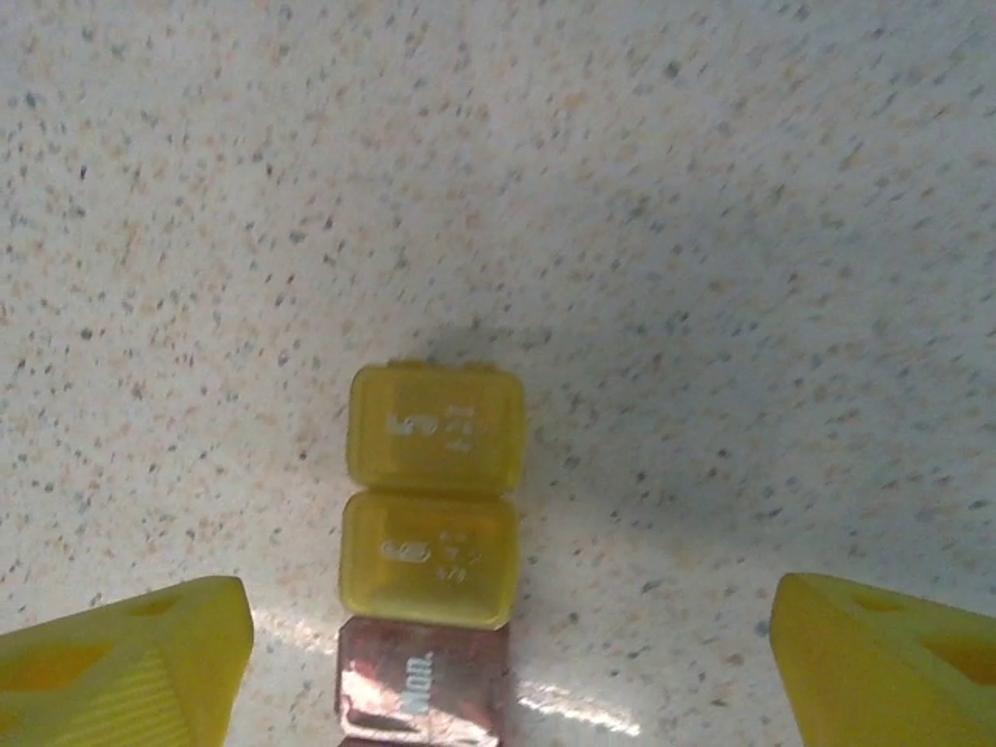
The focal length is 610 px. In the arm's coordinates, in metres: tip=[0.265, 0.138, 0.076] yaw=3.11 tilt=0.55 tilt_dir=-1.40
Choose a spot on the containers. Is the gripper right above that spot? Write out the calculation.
Containers: pixel (431, 551)
Spot straight below the gripper: (539, 531)
Offset right in the image ≈ -0.022 m
Offset up in the image ≈ -0.001 m
Image right, in the arm's axes = (cos(yaw), sin(yaw)) = (cos(3.11), sin(3.11)) = (-1.000, 0.032)
Image up, in the arm's axes = (-sin(yaw), cos(yaw)) = (-0.032, -1.000)
Move = offset right × image right + offset up × image up = -0.022 × (-1.000, 0.032) + (-0.001) × (-0.032, -1.000) = (0.022, 0.000) m
Goal = tip + move = (0.265, 0.138) + (0.022, 0.000) = (0.287, 0.138) m
Distance to move = √(0.022² + 0.000²) = 0.022 m
Lined up (within 0.02 m)? 0.022 ≥ 0.02, so no
